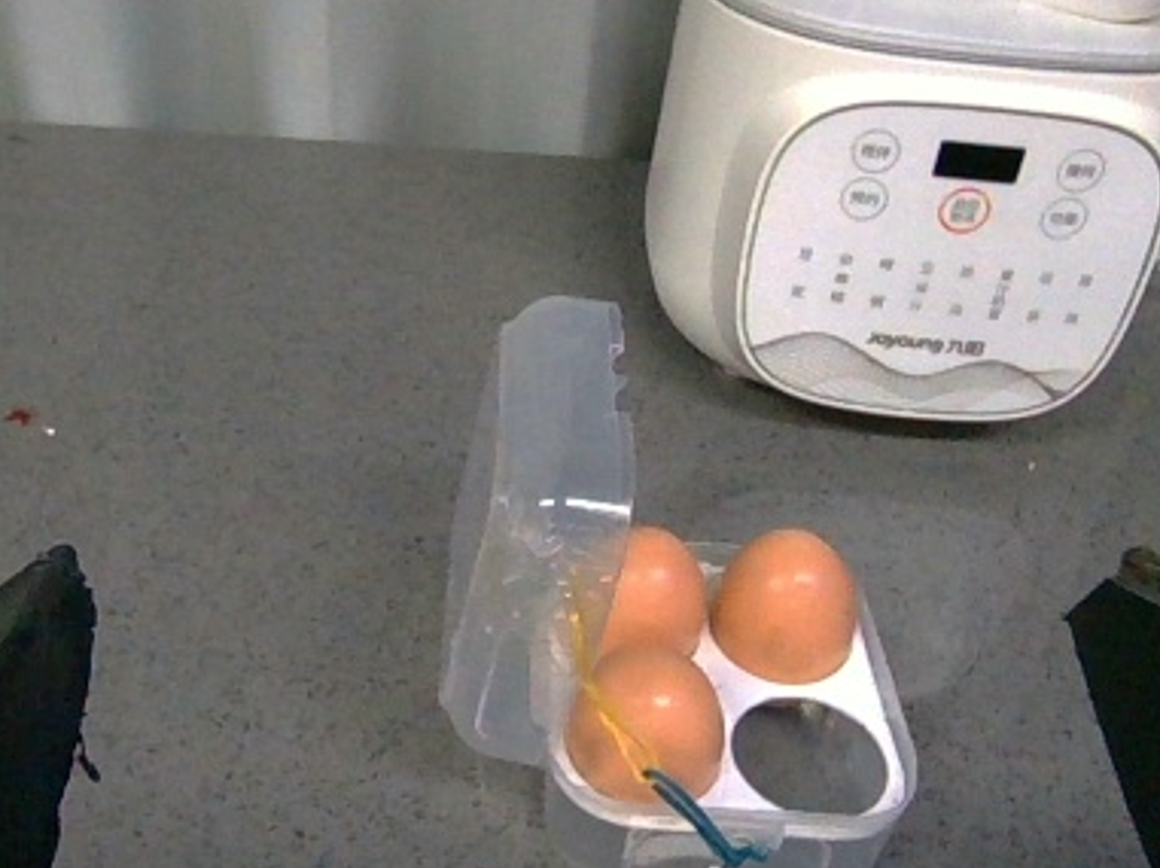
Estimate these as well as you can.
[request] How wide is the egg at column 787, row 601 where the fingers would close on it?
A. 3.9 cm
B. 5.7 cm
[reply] A. 3.9 cm
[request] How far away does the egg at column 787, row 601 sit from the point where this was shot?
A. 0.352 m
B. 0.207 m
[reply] A. 0.352 m
